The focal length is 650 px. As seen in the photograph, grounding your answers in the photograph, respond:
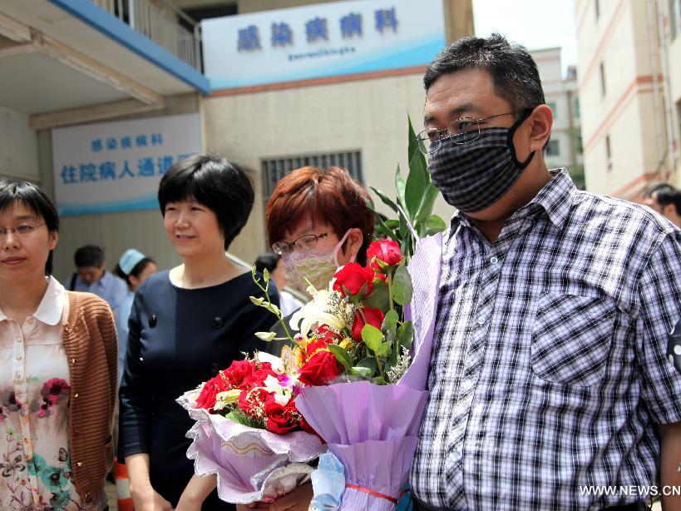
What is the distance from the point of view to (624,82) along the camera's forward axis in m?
17.5

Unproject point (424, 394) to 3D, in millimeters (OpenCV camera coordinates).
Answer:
(190, 313, 1473)

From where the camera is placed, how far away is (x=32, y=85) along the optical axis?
694 cm

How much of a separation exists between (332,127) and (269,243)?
250 inches

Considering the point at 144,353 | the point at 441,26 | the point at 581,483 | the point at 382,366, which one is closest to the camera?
the point at 581,483

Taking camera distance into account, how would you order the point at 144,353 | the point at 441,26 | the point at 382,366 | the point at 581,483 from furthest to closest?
the point at 441,26 > the point at 144,353 > the point at 382,366 > the point at 581,483

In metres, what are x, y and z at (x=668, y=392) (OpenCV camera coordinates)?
(0.64, 0.27, 1.28)

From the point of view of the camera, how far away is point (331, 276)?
1.95 meters

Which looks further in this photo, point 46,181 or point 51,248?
point 46,181

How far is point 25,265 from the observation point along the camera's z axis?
2291mm

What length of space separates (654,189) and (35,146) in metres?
7.00

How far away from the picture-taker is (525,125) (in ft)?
4.90

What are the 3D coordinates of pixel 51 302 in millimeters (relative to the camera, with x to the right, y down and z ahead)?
(-1047, 170, 2340)

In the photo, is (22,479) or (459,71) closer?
(459,71)

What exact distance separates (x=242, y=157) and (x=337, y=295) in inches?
279

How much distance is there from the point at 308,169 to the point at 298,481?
935 mm

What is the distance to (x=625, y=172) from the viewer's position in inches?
720

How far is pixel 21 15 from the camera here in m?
5.43

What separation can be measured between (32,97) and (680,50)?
12301 millimetres

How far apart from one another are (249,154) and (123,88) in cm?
181

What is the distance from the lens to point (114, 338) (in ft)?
8.02

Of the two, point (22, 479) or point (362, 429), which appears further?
point (22, 479)

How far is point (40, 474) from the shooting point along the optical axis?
7.25 feet
